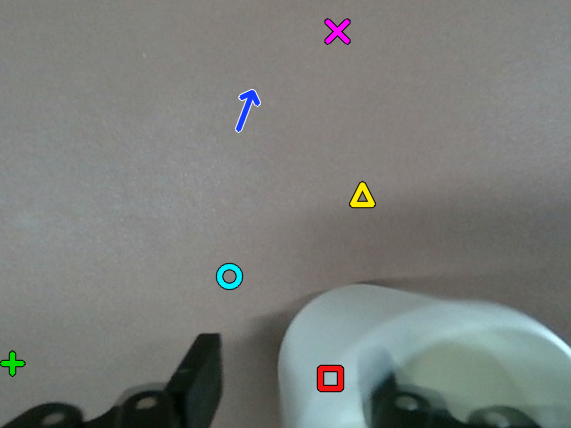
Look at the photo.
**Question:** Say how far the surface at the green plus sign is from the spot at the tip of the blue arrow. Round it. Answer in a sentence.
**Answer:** Between the surface at the green plus sign and the spot at the tip of the blue arrow, the distance is 14 cm.

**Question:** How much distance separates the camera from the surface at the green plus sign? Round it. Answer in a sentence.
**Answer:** From where the picture was taken, the surface at the green plus sign is about 21 cm away.

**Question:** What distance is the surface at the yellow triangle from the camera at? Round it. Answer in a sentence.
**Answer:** The surface at the yellow triangle is at a depth of 19 cm.

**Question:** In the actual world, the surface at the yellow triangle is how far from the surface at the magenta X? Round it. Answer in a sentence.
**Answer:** The segment joining the surface at the yellow triangle and the surface at the magenta X has a length of 7 cm.

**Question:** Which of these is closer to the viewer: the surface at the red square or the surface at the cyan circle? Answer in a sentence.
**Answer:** Between the surface at the red square and the surface at the cyan circle, the lens is nearest to the surface at the red square.

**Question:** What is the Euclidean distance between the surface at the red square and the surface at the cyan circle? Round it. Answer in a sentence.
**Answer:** Between the surface at the red square and the surface at the cyan circle, the distance is 8 cm.

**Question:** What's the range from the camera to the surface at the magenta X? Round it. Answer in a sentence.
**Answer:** Measured from the camera, the surface at the magenta X is 19 cm away.

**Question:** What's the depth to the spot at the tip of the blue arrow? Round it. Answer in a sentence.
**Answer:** The spot at the tip of the blue arrow appears at a camera distance of 20 cm.

